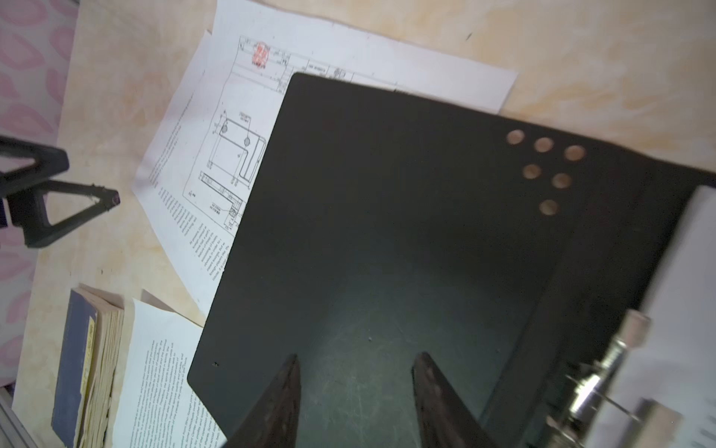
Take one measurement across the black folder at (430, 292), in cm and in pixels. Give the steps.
Real size ~ 27.3 cm
Edge pixels: (234, 243), (610, 337)
Size in the image = sqrt((610 - 234)**2 + (337 - 243)**2) = 388 px
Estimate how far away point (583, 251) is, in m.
0.132
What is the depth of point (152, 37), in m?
0.334
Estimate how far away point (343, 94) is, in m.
0.203
